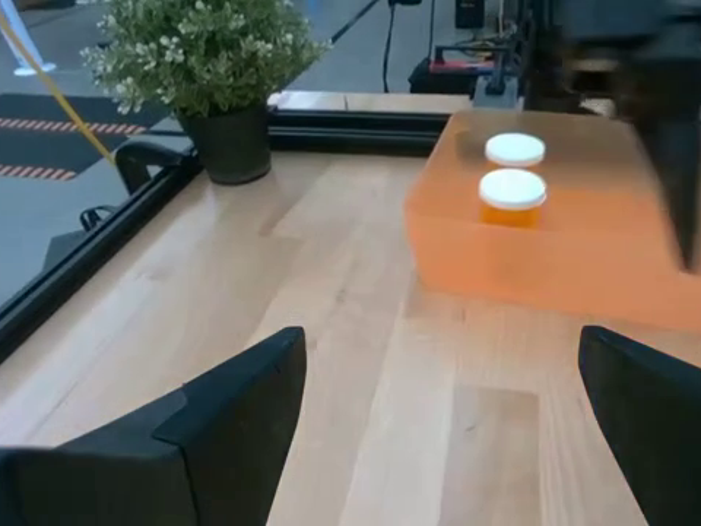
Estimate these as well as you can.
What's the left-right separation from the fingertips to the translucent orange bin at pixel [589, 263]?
right: 102 millimetres
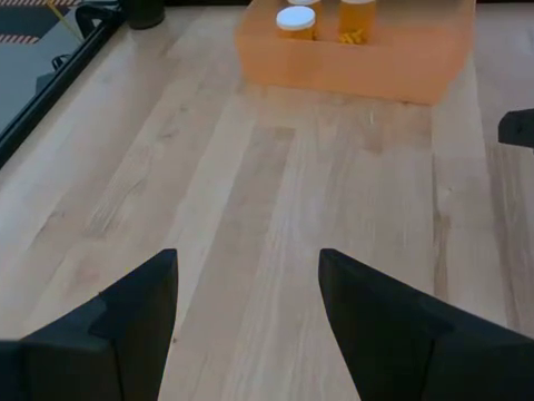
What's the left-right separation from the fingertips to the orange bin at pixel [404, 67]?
right: 182 millimetres
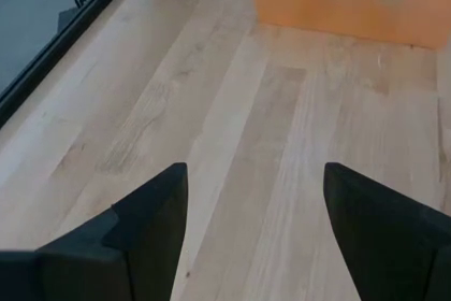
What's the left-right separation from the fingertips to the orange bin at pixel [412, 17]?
right: 195 millimetres
